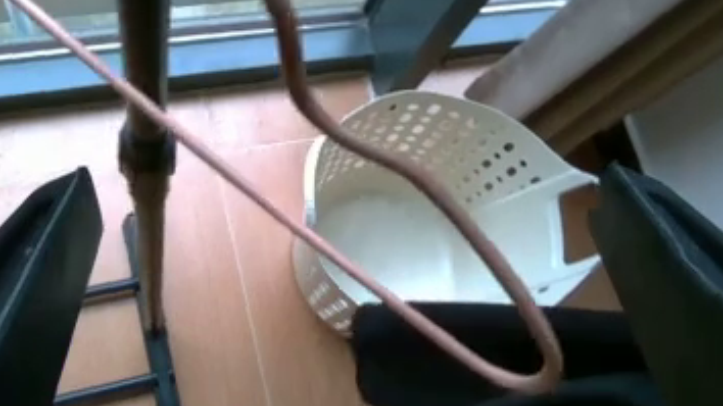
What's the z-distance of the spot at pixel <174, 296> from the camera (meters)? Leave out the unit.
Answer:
1.11
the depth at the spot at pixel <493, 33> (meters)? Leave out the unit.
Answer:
1.45
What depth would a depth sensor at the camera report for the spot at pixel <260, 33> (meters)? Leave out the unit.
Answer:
1.30
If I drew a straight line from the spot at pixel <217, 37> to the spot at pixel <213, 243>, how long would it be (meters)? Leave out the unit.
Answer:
0.40
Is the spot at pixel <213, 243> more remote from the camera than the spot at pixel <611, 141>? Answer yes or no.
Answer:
No.
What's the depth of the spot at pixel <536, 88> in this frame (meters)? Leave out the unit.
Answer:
1.15
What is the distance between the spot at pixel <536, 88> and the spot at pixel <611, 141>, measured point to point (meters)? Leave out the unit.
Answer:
0.31
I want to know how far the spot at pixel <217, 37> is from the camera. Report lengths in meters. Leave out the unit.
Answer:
1.27
